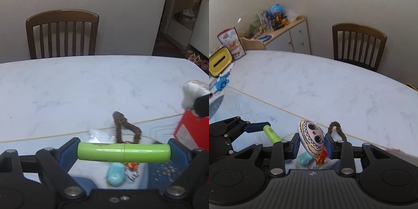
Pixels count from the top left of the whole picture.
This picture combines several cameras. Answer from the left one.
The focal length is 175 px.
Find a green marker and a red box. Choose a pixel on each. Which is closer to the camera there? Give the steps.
Green marker: pixel (124, 153), depth ≈ 14.1 cm
Red box: pixel (199, 135), depth ≈ 28.6 cm
Compare the depths: 14.1 < 28.6
Closer: green marker
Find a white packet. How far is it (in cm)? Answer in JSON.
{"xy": [97, 136], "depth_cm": 33.4}
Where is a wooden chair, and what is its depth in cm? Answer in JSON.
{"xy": [62, 33], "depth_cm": 102.1}
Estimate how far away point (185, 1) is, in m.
2.532
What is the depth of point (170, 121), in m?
0.398
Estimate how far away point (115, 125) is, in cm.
36.2
